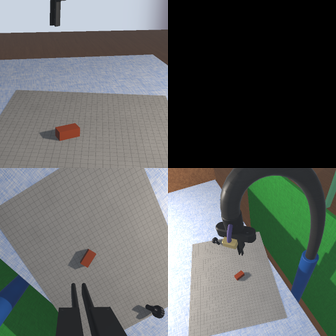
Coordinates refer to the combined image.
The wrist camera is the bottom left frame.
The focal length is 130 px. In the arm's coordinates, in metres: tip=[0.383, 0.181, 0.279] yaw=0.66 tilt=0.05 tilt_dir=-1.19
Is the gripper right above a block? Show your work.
Block: pixel (88, 258)
Where the gripper would land: (72, 252)
Offset right in the image ≈ 0.045 m
Offset up in the image ≈ -0.014 m
Image right, in the arm's axes = (cos(yaw), sin(yaw)) = (cos(0.66), sin(0.66)) = (0.790, 0.613)
Image up, in the arm's axes = (-sin(yaw), cos(yaw)) = (-0.613, 0.790)
Move = offset right * image right + offset up * image up = 0.045 * (0.790, 0.613) + (-0.014) * (-0.613, 0.790) = (0.044, 0.017) m
Goal = tip + move = (0.383, 0.181) + (0.044, 0.017) = (0.427, 0.198) m
Length of the move = sqrt(0.044^2 + 0.017^2) = 0.047 m
Lined up (within 0.02 m)? 0.047 >= 0.02, so no
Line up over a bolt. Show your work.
Bolt: pixel (156, 310)
Where the gripper would land: (72, 252)
Offset right in the image ≈ 0.272 m
Offset up in the image ≈ -0.185 m
Image right, in the arm's axes = (cos(yaw), sin(yaw)) = (cos(0.66), sin(0.66)) = (0.790, 0.613)
Image up, in the arm's axes = (-sin(yaw), cos(yaw)) = (-0.613, 0.790)
Move = offset right * image right + offset up * image up = 0.272 * (0.790, 0.613) + (-0.185) * (-0.613, 0.790) = (0.328, 0.021) m
Goal = tip + move = (0.383, 0.181) + (0.328, 0.021) = (0.711, 0.202) m
Length of the move = sqrt(0.328^2 + 0.021^2) = 0.329 m
Lined up before moving (within 0.02 m)? 0.329 >= 0.02, so no
